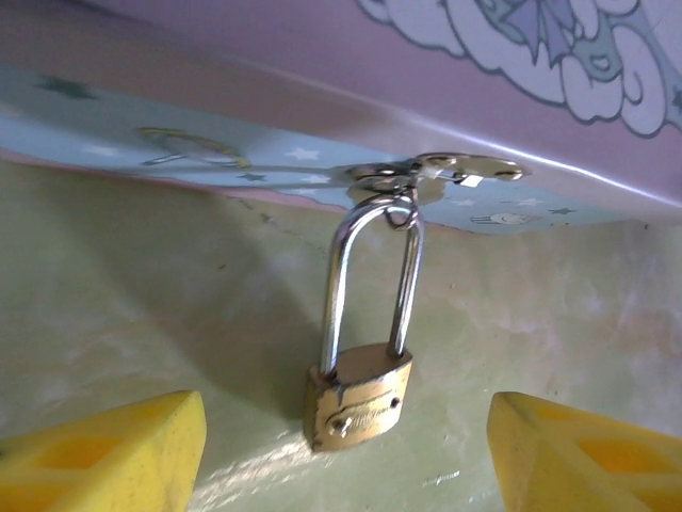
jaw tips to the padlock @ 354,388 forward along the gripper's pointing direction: 0.008 metres
